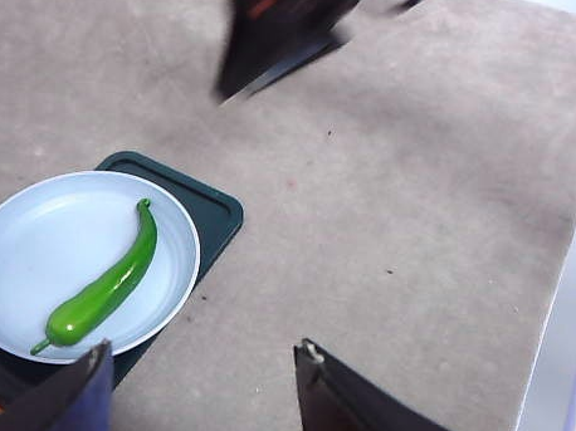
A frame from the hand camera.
Input: What's the left-right separation from the fingertips to the pepper at (83,312)? Use a full sentence.
Output: The lateral shift required before the jaws line up with the pepper at (83,312) is 10 centimetres left.
Input: Ignoring left-right and up-down, how far ahead of the fingers along the approach axis is the pepper at (83,312)? Use a full sentence.
Output: The forward offset of the pepper at (83,312) from the gripper's fingertips along the gripper's pointing direction is 30 centimetres.
